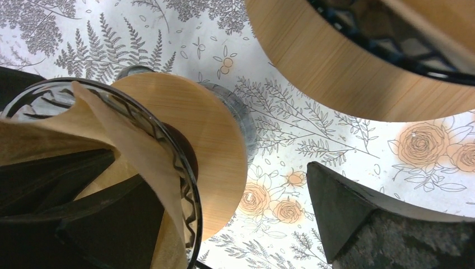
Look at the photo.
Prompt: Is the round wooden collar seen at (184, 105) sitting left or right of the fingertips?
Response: Left.

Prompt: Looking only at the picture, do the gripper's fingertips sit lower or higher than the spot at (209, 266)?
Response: Higher.

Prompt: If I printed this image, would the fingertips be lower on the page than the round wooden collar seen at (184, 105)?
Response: Yes.

